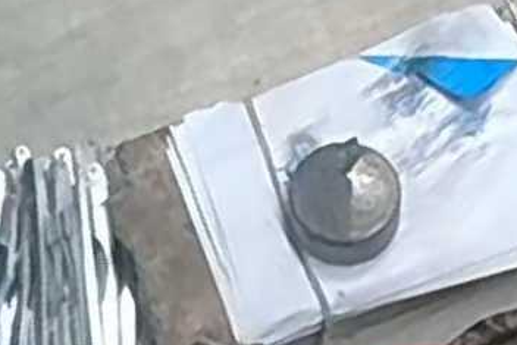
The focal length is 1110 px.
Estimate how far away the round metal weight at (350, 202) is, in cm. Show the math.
Edge pixels: (345, 140), (344, 267)
Actual size ≈ 4.4 cm
Size in the image = √((345 - 344)² + (267 - 140)²) = 127 px
Depth = focal length × actual size / size in the image = 1110 × 4.4 / 127 = 38.5 cm
